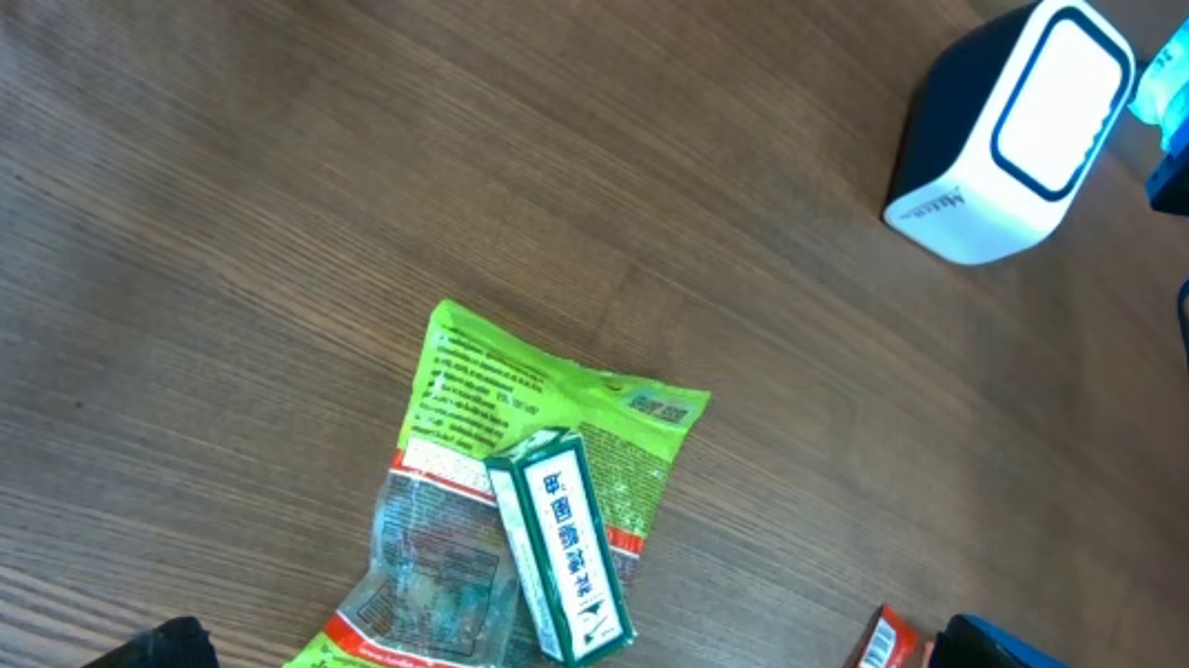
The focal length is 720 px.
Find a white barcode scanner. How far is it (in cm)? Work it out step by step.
Pixel: (1023, 96)
Opposite edges: (926, 82), (1086, 169)
Span in pixels = √((1086 - 926)² + (169 - 82)²) = 182 px
True span ≈ 10.0 cm
Distance from the camera = focal length × true span / span in pixels = 720 × 10.0 / 182 = 39.6 cm
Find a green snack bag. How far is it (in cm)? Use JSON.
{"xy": [427, 644], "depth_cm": 27.8}
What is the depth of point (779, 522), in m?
0.396
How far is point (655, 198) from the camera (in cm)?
36.4
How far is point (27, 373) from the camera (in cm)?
25.3
